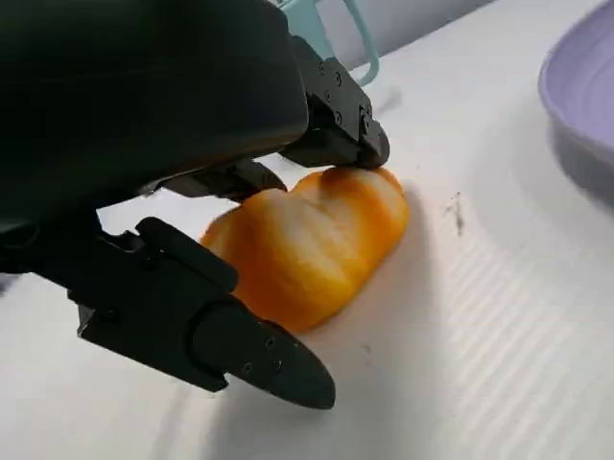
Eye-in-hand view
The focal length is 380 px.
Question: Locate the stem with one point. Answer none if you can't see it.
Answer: none

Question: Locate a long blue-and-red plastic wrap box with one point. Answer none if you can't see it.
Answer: none

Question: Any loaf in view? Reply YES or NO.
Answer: YES

